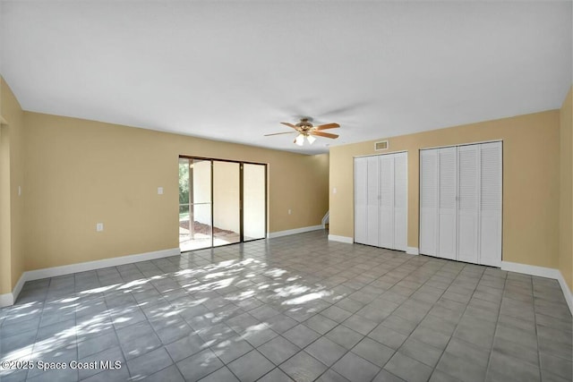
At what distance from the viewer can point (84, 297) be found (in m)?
3.05

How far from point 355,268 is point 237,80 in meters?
3.43

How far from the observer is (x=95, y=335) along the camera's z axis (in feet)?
7.37

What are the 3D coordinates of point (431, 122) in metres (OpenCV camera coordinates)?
(2.58, -1.22, 4.23)

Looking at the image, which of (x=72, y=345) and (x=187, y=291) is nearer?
(x=72, y=345)

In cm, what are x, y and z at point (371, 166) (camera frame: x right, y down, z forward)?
(205, -58, 577)

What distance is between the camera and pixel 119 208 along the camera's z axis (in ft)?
14.4

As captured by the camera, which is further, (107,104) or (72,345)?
(107,104)

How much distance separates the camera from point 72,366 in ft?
6.09

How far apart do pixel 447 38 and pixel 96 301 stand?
4566 mm

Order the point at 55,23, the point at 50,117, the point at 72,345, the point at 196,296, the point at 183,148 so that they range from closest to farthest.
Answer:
the point at 55,23, the point at 72,345, the point at 196,296, the point at 50,117, the point at 183,148

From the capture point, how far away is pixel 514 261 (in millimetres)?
3918

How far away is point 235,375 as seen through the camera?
5.73 ft

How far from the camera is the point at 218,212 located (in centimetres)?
581

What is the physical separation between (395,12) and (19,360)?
390 cm

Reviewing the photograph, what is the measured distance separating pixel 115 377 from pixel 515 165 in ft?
18.8

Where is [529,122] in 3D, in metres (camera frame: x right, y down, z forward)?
(3.85, -1.09, 3.78)

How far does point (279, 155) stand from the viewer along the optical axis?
23.3ft

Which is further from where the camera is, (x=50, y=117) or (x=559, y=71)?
(x=50, y=117)

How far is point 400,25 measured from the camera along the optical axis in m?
1.76

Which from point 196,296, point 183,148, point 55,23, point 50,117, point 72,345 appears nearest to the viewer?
point 55,23

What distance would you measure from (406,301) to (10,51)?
4668 mm

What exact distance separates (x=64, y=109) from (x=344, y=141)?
5233 mm
